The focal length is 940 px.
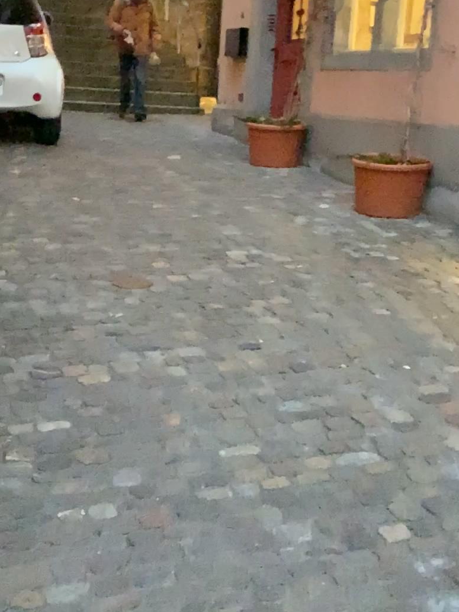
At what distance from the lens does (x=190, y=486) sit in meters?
2.60

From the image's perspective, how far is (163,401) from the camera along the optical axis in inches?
124

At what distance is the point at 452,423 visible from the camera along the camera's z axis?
3074mm

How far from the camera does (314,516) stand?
2.47 metres

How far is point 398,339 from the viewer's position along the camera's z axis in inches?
151

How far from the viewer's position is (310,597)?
2.13 meters

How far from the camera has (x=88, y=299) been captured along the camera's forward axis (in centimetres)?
411

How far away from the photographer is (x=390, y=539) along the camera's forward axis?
2.38m

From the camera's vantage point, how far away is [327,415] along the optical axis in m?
3.10
